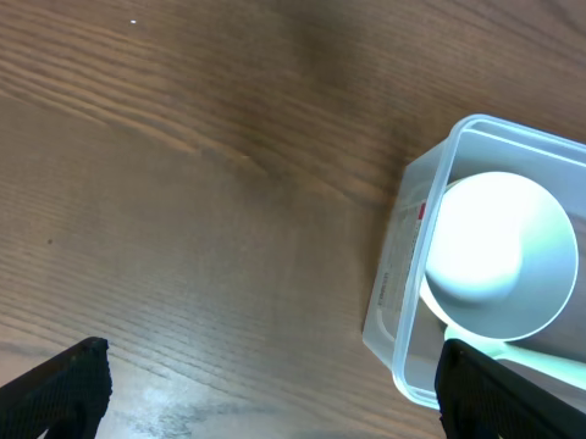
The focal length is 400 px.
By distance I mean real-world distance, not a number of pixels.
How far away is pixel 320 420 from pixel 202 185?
0.706ft

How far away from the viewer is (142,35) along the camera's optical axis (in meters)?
0.326

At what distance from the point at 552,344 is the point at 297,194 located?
26.1 centimetres

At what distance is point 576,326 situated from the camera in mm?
364

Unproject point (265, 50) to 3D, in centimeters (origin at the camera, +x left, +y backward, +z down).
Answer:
(2.4, -34.1, -14.6)

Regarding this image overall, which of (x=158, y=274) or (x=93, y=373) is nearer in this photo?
(x=93, y=373)

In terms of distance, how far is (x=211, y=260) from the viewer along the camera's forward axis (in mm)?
320

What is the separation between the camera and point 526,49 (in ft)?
1.245

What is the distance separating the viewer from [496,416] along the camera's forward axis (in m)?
0.069

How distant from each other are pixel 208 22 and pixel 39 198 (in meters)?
0.203

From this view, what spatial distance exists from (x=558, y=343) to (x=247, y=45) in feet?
1.236

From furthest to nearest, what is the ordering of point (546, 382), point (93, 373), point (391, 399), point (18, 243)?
point (546, 382)
point (391, 399)
point (18, 243)
point (93, 373)

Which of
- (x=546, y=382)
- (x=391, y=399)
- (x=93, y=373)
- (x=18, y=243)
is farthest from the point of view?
(x=546, y=382)

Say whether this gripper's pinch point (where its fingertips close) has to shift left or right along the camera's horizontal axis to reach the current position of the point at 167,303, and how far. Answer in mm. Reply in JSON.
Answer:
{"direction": "left", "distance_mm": 94}

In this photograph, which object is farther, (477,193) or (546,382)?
(546,382)

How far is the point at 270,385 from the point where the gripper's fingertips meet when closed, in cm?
24.7

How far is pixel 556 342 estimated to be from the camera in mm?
360

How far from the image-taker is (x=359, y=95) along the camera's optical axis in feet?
1.152

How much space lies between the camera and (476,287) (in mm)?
330

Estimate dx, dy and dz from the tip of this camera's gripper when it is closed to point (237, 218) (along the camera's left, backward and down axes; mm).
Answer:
(39, -231, -34)

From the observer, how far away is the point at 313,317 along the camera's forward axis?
330 mm

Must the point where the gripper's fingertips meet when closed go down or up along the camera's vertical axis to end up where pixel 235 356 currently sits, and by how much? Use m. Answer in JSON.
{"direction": "down", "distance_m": 0.077}

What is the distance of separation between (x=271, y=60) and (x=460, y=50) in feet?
0.572

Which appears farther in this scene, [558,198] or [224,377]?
[558,198]

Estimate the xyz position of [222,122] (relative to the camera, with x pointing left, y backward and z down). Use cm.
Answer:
(5.9, -33.1, -8.2)

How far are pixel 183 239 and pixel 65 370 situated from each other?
0.246 metres

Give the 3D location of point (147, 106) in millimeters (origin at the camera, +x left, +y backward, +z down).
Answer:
(122, -322, -94)
